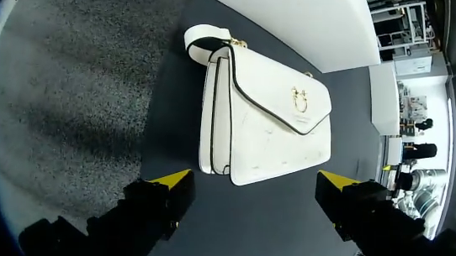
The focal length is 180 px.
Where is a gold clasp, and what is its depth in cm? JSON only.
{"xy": [297, 93], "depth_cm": 21.0}
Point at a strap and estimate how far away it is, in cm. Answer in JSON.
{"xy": [199, 32], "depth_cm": 15.1}
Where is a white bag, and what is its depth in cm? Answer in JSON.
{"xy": [265, 122], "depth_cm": 17.4}
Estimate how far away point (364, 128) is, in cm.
65.4
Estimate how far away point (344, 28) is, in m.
0.215
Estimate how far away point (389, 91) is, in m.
0.714
